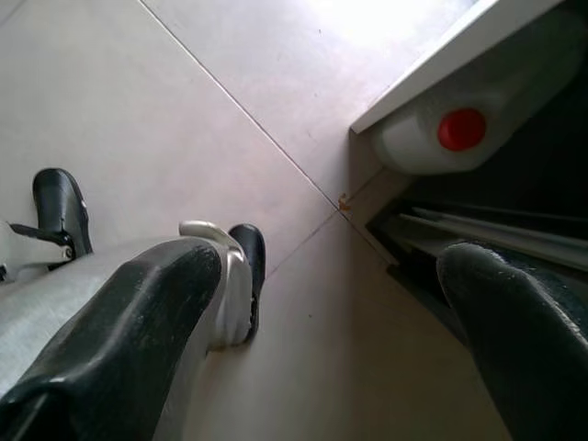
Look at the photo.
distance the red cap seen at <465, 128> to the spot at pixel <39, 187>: 60.6 centimeters
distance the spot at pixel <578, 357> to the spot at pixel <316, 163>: 56.7 centimeters
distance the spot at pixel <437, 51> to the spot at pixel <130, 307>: 27.5 centimeters
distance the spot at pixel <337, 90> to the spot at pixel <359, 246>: 26.3 centimeters
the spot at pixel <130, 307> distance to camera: 6.4 centimeters
